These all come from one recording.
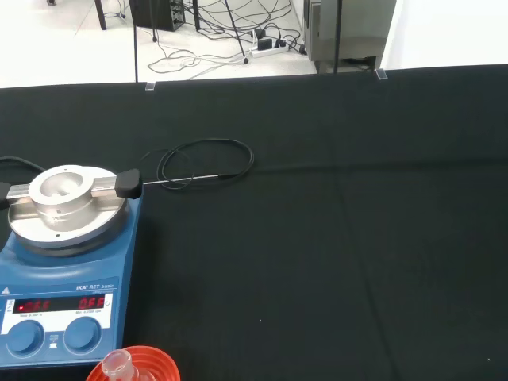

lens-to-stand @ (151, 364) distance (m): 0.496
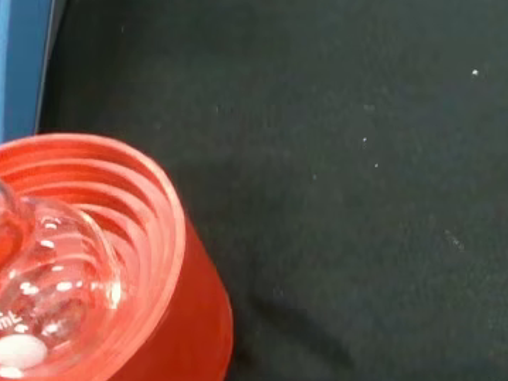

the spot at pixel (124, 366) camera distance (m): 0.210
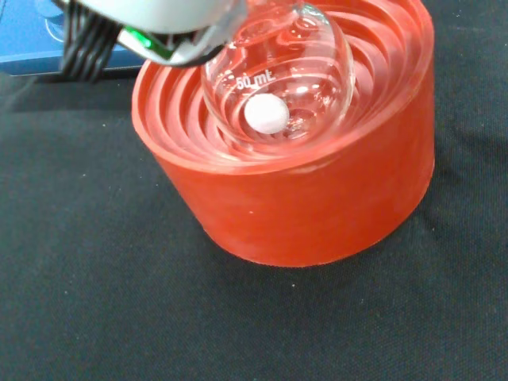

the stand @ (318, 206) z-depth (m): 0.136
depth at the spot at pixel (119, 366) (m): 0.156
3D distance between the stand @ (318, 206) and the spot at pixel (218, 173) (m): 0.030
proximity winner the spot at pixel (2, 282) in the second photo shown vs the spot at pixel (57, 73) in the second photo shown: spot at pixel (2, 282) in the second photo shown
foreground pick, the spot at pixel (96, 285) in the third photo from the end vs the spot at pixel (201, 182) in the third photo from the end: spot at pixel (96, 285) in the third photo from the end
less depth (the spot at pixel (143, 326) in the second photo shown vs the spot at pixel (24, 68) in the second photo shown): spot at pixel (143, 326) in the second photo shown
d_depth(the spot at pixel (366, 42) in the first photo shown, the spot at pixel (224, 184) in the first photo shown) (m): 1.646
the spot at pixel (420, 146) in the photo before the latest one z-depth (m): 0.293
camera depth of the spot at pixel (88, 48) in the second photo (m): 0.363
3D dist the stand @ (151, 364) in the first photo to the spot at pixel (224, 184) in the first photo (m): 0.341
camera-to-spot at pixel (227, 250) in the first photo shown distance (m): 0.667
